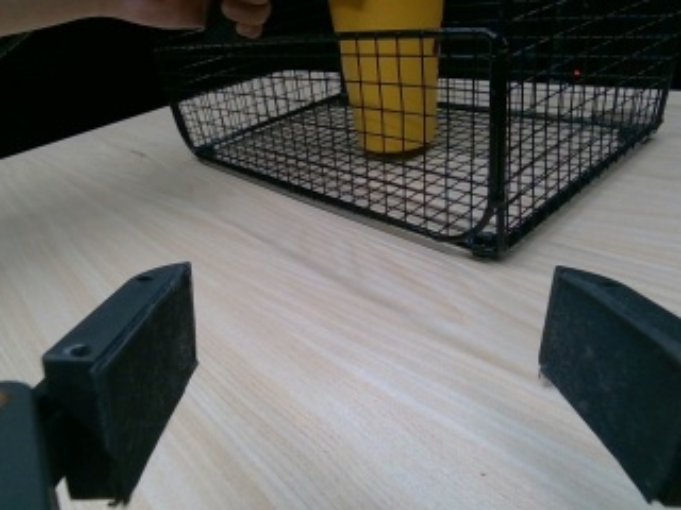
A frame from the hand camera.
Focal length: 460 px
closer to camera (pixel (401,236) vs pixel (677,432)): pixel (677,432)
pixel (424,366) z-depth: 7.1 in
d(pixel (424,366), pixel (592,143)): 9.2 in
measured depth of pixel (592,143): 12.7 in
pixel (92,230) depth from viewpoint: 12.7 in
